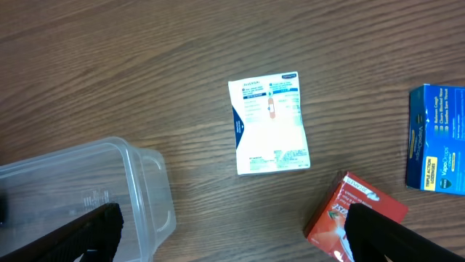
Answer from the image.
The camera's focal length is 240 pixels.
Question: right or left: where does the blue box at <437, 140> have to go to get to the container at <59, 184>?
Answer: Left

Question: Considering only the image's vertical axis, to reach the container at <59, 184>, which way does the blue box at <437, 140> need to move?
Answer: Down

Question: Does forward motion of 0.1 m put the gripper's fingertips on the near side of the point level with the container at <59, 184>? True or false?
Answer: True

